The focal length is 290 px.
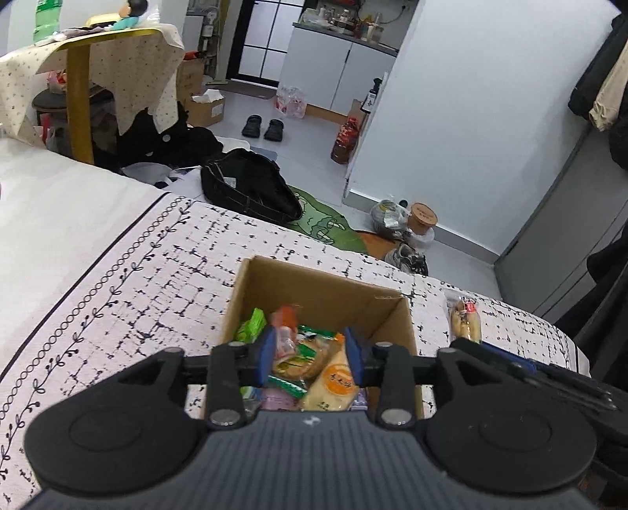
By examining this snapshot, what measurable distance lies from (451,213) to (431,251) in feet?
0.735

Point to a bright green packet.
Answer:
(251, 326)

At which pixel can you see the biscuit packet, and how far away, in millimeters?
(465, 318), 165 millimeters

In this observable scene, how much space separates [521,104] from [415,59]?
50.6 centimetres

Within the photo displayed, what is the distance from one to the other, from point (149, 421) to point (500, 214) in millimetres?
1582

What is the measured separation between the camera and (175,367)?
8.1 cm

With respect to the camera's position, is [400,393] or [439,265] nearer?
[400,393]

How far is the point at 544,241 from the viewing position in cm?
105.2

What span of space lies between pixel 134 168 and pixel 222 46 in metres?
2.198

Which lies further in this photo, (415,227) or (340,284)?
(415,227)

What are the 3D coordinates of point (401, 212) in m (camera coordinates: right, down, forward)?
(0.402, -0.217, 1.242)

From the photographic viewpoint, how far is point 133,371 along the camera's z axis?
7.5 centimetres

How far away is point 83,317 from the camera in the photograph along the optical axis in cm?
25.3

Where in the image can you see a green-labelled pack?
[302, 359]

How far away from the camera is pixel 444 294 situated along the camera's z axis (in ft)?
1.374

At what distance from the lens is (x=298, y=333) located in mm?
288

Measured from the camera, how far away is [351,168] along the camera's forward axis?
1.398 m

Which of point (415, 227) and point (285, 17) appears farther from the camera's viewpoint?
point (285, 17)

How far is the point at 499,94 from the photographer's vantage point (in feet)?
2.909

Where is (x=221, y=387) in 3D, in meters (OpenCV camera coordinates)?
(-0.024, 0.034, 0.072)

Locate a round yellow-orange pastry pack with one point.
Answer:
[334,387]
